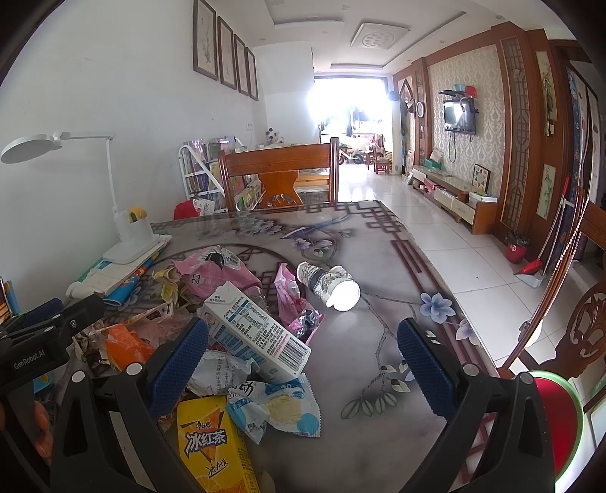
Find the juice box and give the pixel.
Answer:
(212, 448)

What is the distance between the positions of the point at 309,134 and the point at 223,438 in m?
3.916

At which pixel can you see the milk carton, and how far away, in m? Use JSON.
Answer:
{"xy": [258, 334], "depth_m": 0.203}

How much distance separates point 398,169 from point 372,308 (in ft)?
16.371

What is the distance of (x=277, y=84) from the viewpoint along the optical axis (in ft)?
9.323

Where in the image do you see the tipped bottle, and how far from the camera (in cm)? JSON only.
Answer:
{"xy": [330, 284], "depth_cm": 30.0}

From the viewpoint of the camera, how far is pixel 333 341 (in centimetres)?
27.5

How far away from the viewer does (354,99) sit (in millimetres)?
4255

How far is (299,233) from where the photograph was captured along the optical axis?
560 mm

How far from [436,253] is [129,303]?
2074 mm

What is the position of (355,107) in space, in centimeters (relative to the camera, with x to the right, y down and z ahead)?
(115.6, -330.7, 434.5)

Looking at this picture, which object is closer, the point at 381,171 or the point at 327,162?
the point at 327,162

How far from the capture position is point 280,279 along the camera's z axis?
1.019 feet

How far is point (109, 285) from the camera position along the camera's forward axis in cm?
36.9

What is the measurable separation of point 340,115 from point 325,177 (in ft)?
11.402

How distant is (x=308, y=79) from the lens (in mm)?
2828

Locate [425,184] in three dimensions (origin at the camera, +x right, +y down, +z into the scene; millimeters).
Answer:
(1838, -1079, 3041)

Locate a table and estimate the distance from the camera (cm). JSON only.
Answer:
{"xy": [379, 379], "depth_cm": 21.9}

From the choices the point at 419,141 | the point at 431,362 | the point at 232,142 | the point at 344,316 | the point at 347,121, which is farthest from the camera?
the point at 347,121

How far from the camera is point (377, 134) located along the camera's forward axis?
458.2 centimetres

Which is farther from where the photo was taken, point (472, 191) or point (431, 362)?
point (472, 191)
